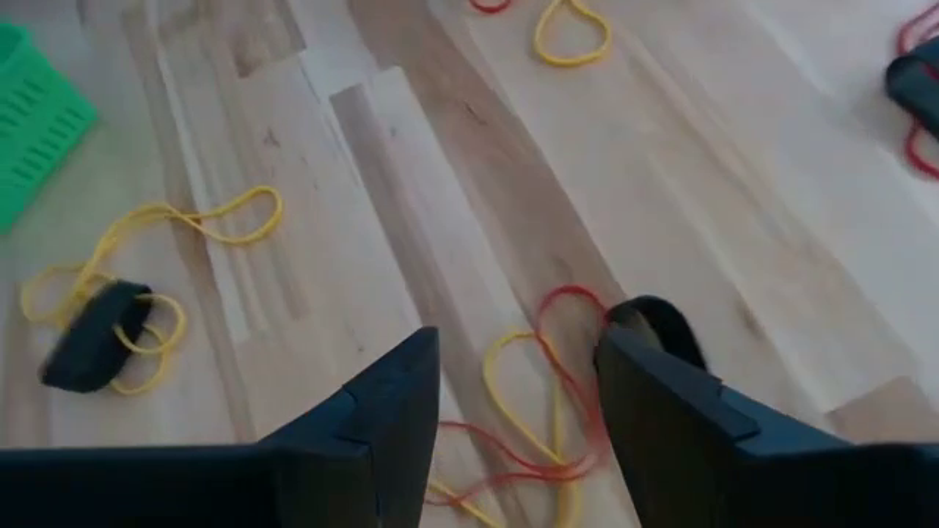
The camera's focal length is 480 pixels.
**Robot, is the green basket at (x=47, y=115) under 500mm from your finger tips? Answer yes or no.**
yes

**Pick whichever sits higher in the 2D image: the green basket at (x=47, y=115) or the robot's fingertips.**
the green basket at (x=47, y=115)

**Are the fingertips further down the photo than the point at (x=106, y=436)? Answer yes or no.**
no

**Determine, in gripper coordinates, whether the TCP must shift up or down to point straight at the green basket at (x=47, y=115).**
up

